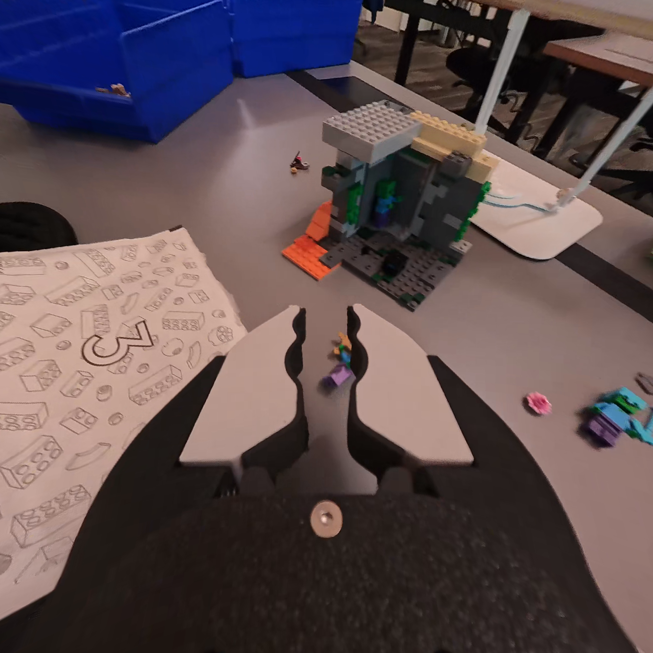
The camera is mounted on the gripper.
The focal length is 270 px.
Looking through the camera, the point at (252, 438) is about 6.7 cm away.
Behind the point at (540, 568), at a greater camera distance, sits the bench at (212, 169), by 28.8 cm.
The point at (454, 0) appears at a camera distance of 162.1 cm.
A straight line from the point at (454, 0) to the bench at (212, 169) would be 234.1 cm long.
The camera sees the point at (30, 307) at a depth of 18.2 cm.
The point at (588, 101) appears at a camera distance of 113.3 cm.
